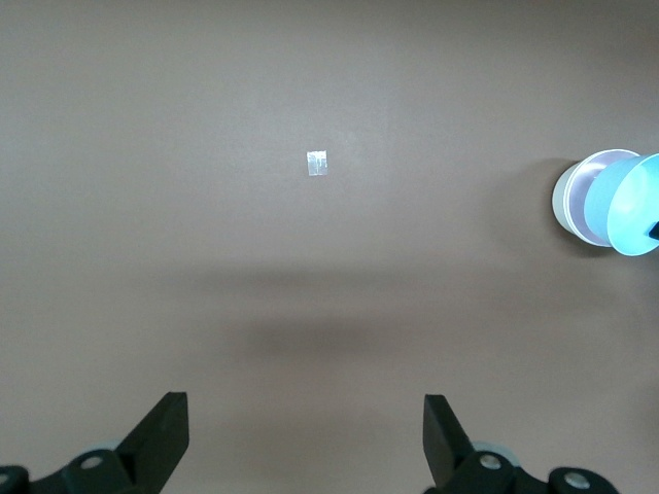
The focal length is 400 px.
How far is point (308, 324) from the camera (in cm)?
53.5
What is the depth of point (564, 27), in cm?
49.9
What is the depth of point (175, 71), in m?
0.49
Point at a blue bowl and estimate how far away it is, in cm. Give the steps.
Pixel: (621, 205)
Edges: (621, 160), (621, 252)
Span in the image = 252 − 160 = 92 px
True span ≈ 10.4 cm
Depth = focal length × true span / span in the image = 400 × 10.4 / 92 = 45.2 cm
